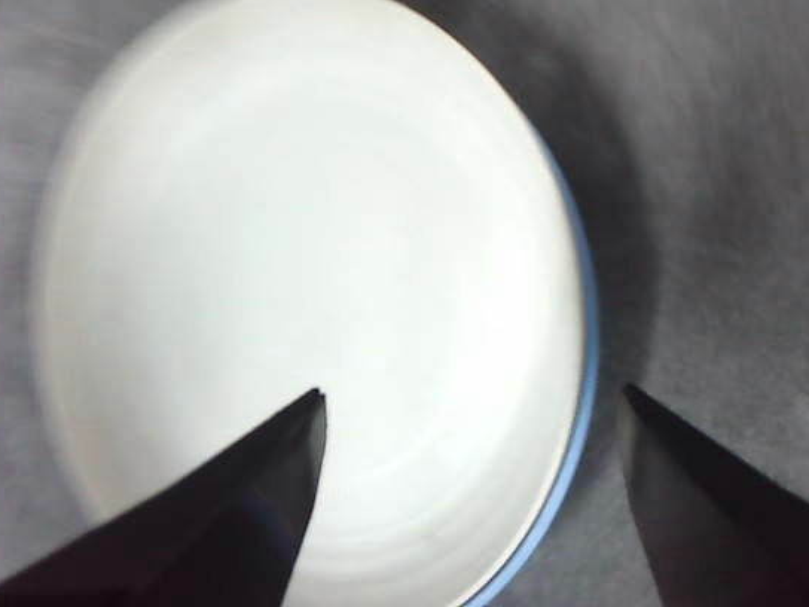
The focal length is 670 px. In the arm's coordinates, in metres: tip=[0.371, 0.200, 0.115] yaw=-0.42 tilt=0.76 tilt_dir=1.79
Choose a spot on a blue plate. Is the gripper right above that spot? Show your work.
Blue plate: at (583, 341)
Spot straight below the gripper: (574, 406)
Error right in the image ≈ 0.004 m
Error up in the image ≈ 0.016 m
Image right, in the arm's axes = (cos(yaw), sin(yaw)) = (cos(-0.42), sin(-0.42)) = (0.913, -0.408)
Image up, in the arm's axes = (-sin(yaw), cos(yaw)) = (0.408, 0.913)
Move = error right * image right + error up * image up = 0.004 * (0.913, -0.408) + 0.016 * (0.408, 0.913) = (0.010, 0.013) m
New position = tip + move = (0.371, 0.200) + (0.010, 0.013) = (0.381, 0.213) m
Length of the move = sqrt(0.010^2 + 0.013^2) = 0.016 m
Lined up (within 0.02 m)? 0.016 < 0.02, so yes
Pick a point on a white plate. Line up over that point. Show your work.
White plate: at (295, 280)
Spot straight below the gripper: (574, 406)
Error right in the image ≈ -0.106 m
Error up in the image ≈ 0.041 m
Image right, in the arm's axes = (cos(yaw), sin(yaw)) = (cos(-0.42), sin(-0.42)) = (0.913, -0.408)
Image up, in the arm's axes = (-sin(yaw), cos(yaw)) = (0.408, 0.913)
Move = error right * image right + error up * image up = -0.106 * (0.913, -0.408) + 0.041 * (0.408, 0.913) = (-0.080, 0.081) m
New position = tip + move = (0.371, 0.200) + (-0.080, 0.081) = (0.291, 0.281) m
Length of the move = sqrt((-0.080)^2 + 0.081^2) = 0.114 m
Already lined up (within 0.02 m)? 0.114 >= 0.02, so no
